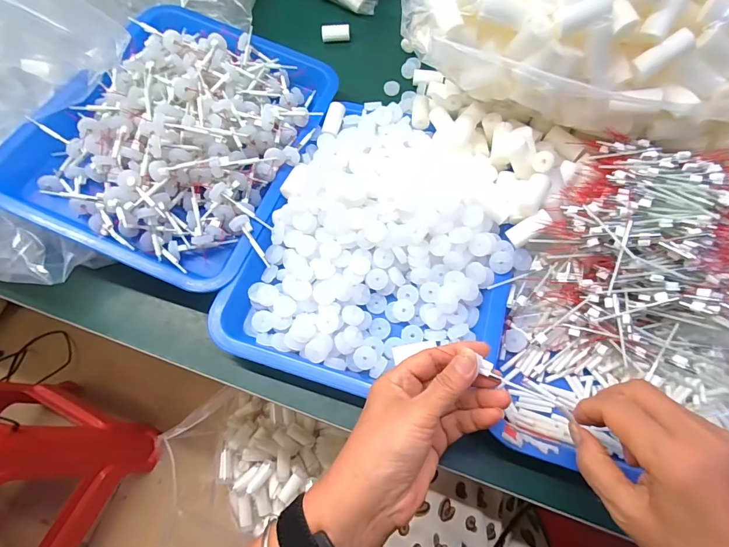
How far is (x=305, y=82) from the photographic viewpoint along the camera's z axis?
1.650ft

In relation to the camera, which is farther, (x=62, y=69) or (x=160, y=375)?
(x=160, y=375)

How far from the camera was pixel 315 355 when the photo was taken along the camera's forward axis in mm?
344

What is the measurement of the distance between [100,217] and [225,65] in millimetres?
211

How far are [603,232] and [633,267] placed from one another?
1.61 inches

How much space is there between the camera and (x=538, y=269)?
0.36 meters

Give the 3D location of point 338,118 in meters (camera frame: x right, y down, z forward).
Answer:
(-0.031, -0.185, 0.464)

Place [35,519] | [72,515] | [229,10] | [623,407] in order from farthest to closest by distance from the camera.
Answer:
[35,519] > [72,515] > [229,10] > [623,407]

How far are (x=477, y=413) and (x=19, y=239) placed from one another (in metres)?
0.46

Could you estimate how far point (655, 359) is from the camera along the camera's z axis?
1.058 feet

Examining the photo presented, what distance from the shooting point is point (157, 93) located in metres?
0.40

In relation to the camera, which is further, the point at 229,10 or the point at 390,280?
the point at 229,10

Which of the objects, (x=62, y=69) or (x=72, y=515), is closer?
(x=62, y=69)

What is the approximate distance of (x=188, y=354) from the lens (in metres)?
0.39

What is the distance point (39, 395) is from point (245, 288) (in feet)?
3.18

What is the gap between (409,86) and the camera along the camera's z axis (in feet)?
1.74

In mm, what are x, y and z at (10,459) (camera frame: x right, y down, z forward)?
(-636, 335, 699)

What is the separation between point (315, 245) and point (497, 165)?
20.5 centimetres

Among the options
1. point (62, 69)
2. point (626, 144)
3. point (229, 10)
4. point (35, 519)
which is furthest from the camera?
point (35, 519)

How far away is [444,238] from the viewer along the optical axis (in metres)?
0.37

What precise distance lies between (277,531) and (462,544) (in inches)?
9.57

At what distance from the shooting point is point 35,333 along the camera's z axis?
120.8 cm

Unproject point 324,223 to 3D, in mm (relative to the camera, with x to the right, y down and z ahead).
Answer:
(-40, -51, 394)
